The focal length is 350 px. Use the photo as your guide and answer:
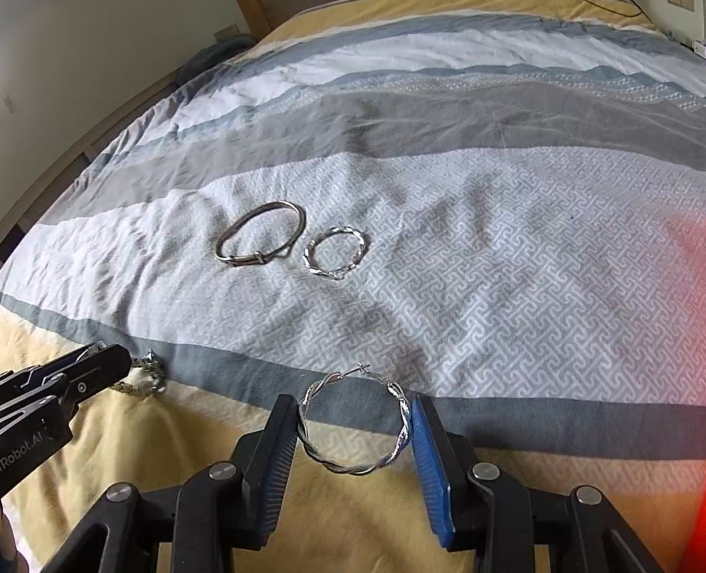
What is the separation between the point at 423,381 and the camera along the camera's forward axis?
14.1 centimetres

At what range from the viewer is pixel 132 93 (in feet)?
4.38

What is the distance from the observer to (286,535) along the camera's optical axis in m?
0.11

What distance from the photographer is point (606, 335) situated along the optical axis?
124 mm

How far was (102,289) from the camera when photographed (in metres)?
0.27

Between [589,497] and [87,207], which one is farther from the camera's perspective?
[87,207]

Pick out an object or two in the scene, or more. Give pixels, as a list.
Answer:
- twisted silver hoop earring (353,421)
- plain silver bangle (260,241)

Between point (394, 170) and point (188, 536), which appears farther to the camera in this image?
point (394, 170)

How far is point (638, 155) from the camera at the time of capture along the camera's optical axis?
0.18 metres

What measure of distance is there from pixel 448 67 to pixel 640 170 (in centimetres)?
31.8

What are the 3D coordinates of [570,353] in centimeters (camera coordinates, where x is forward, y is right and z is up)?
(12.6, 9.1, -2.7)

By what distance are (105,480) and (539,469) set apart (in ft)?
0.71

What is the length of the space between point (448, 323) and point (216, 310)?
134 millimetres

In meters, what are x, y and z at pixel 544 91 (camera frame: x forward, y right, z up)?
(0.286, 0.196, 0.207)

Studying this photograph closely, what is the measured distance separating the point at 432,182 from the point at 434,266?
77 mm

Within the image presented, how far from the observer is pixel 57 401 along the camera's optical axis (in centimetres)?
11.3

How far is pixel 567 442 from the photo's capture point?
0.10 meters

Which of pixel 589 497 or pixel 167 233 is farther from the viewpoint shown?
pixel 167 233
